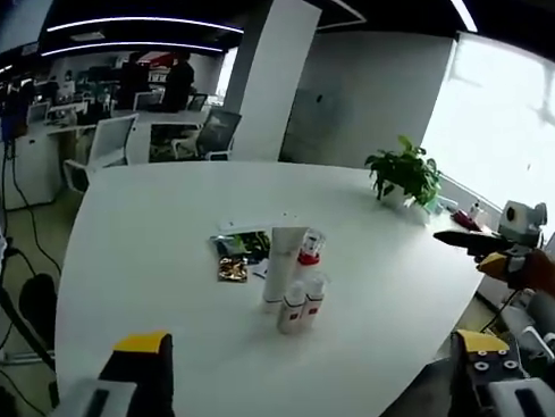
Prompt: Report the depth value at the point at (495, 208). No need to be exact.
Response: About 1.6 metres from the camera.

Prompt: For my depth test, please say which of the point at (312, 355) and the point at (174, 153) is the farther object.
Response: My answer is the point at (174, 153).

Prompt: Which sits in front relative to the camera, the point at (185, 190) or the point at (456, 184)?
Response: The point at (185, 190).

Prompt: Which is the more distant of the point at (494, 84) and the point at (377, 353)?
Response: My answer is the point at (494, 84).

